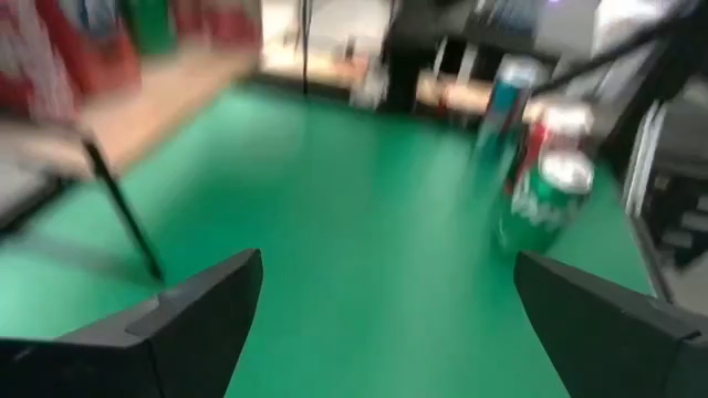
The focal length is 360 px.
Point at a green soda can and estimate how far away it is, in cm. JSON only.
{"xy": [554, 186], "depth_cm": 34.1}
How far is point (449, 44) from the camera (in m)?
0.810
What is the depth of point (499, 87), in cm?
48.5
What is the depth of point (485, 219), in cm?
46.8
